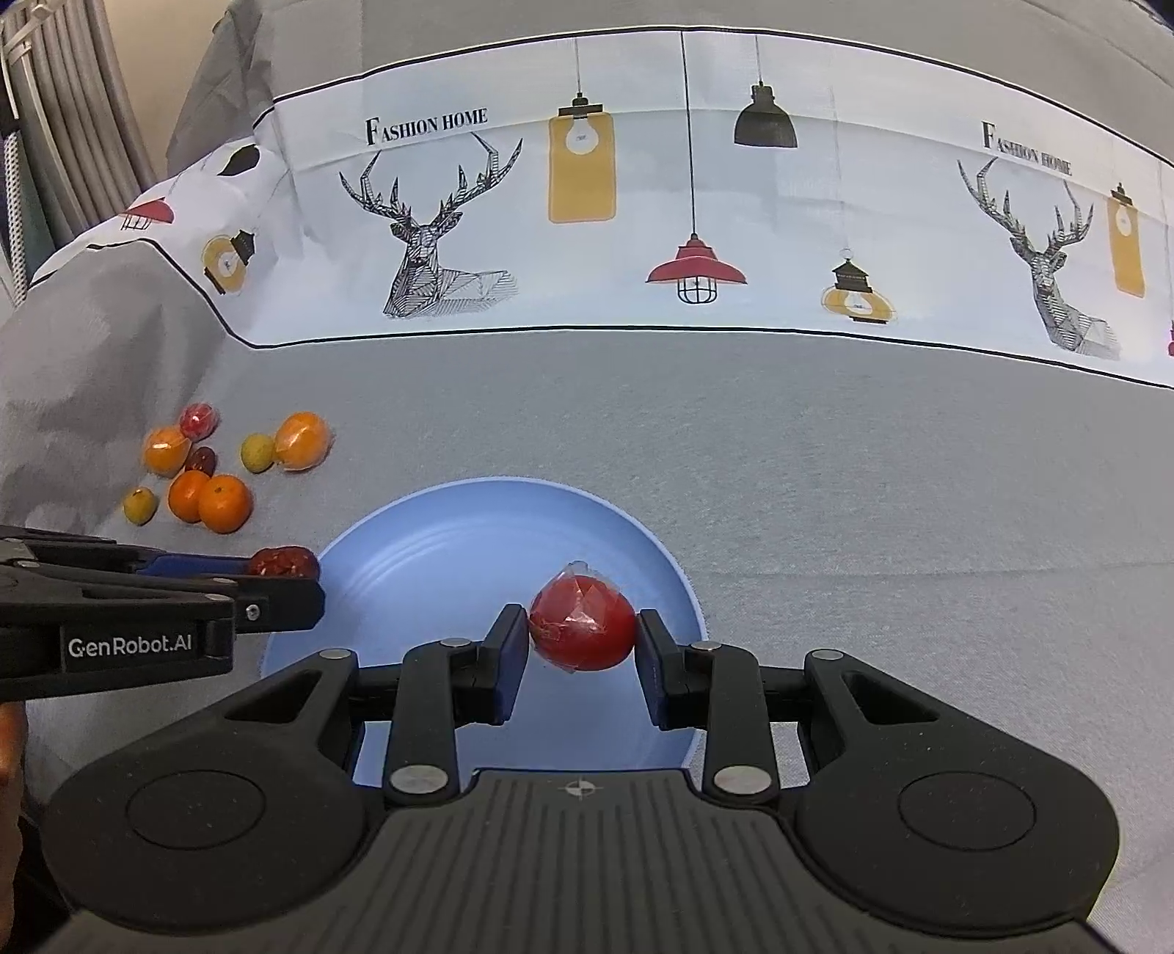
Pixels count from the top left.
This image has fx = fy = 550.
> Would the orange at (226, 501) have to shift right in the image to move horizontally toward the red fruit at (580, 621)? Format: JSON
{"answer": "yes"}
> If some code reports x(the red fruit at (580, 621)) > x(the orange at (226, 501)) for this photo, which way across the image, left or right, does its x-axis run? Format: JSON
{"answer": "right"}
